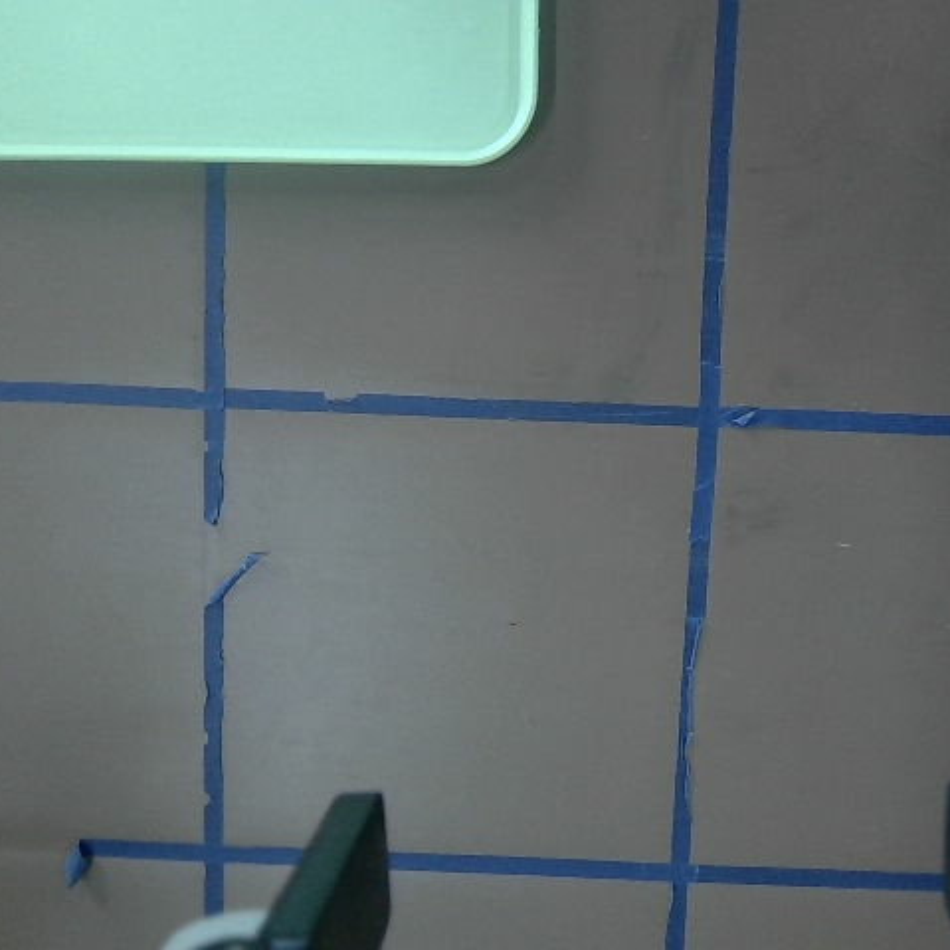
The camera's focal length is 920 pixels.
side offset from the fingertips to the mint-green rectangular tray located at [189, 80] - 206 mm left
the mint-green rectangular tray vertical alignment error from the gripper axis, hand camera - 217 mm up
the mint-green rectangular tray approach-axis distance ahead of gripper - 296 mm
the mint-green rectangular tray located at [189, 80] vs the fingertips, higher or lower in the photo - higher
